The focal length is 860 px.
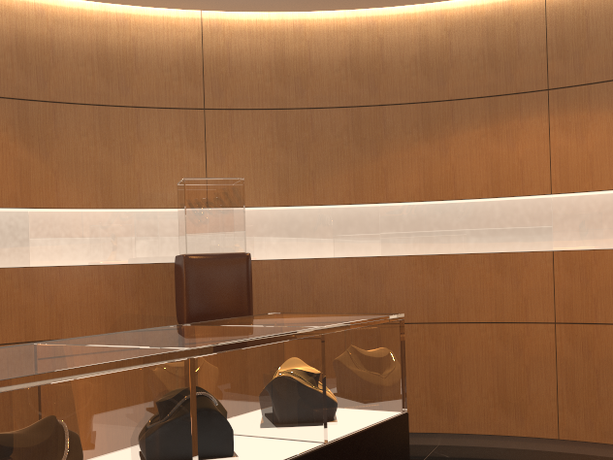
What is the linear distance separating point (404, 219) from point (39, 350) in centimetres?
452

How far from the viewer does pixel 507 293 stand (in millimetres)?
6233

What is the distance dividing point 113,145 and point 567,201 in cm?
328

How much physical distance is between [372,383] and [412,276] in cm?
353

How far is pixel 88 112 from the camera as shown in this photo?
20.5 feet

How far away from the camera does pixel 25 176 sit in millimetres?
5997

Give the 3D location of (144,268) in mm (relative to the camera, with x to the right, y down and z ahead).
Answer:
(-1192, 283, 6363)

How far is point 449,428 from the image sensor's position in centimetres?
638

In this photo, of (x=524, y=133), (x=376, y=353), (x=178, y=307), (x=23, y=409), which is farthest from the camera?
(x=524, y=133)

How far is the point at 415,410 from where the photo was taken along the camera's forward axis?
21.2 feet

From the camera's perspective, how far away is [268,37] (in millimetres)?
6642

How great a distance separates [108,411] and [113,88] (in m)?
4.75

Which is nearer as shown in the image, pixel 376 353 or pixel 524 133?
pixel 376 353

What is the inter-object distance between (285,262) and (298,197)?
20.0 inches

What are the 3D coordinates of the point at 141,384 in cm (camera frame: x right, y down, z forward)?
(-38, 36, 201)

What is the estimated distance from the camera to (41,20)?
6112 mm

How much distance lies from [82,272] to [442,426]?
9.43 feet

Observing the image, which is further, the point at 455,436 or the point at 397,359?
the point at 455,436

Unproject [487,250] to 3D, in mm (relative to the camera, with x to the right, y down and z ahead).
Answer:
(1337, 154, 6311)

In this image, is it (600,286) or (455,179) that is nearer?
(600,286)

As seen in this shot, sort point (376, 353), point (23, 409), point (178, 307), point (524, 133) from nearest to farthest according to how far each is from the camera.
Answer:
point (23, 409) < point (376, 353) < point (178, 307) < point (524, 133)

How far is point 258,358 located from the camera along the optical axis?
7.92 ft

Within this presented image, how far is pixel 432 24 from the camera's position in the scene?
650 centimetres
